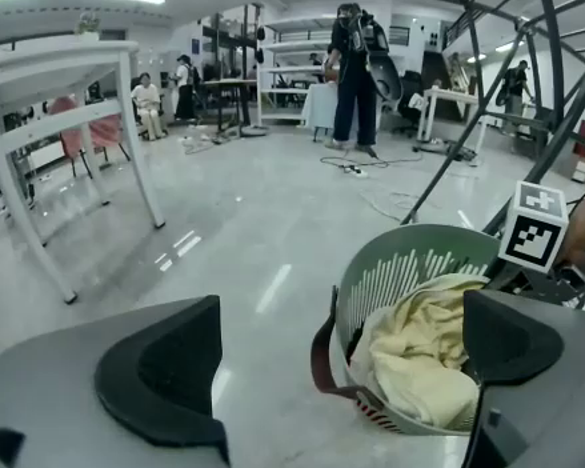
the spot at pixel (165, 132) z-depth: 3252 millimetres.
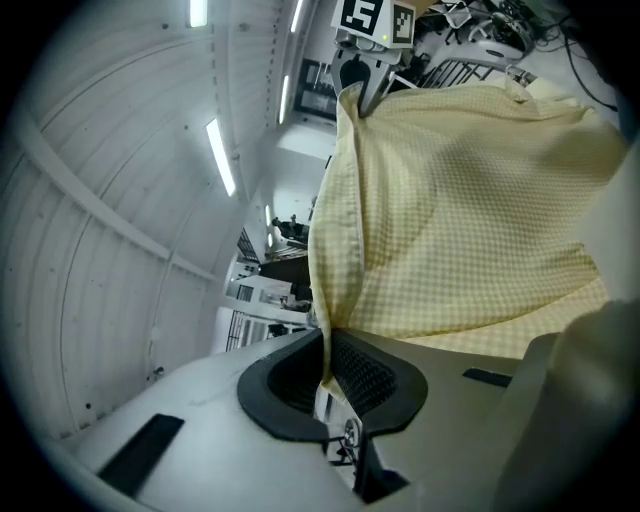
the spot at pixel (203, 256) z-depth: 2310 millimetres.
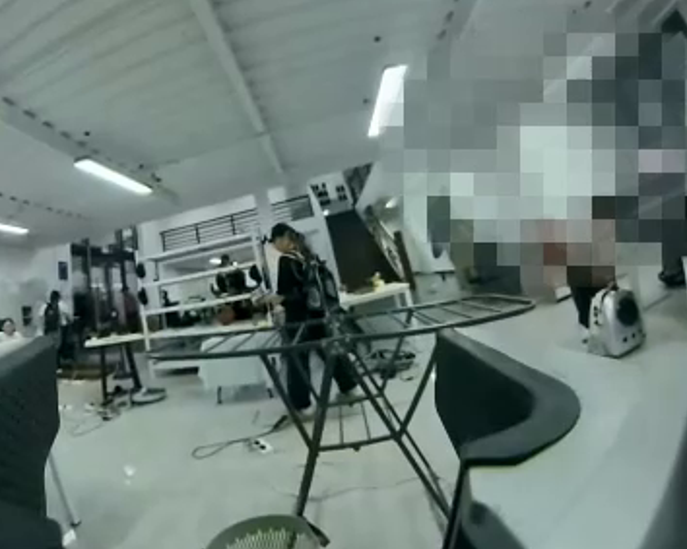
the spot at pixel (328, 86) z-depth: 2572 millimetres.
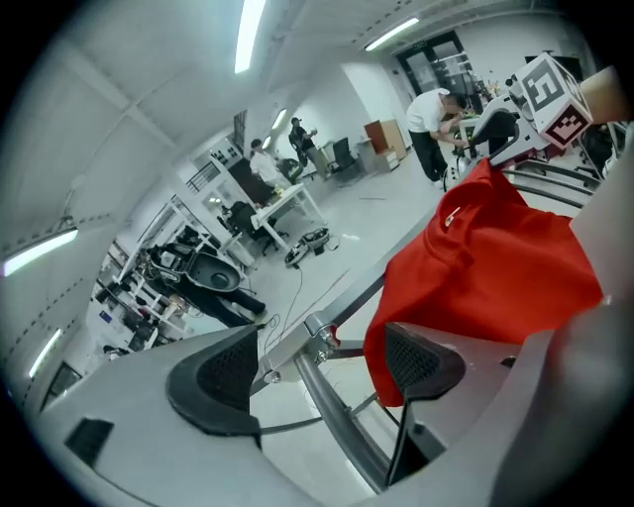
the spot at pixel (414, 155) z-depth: 2702 millimetres.
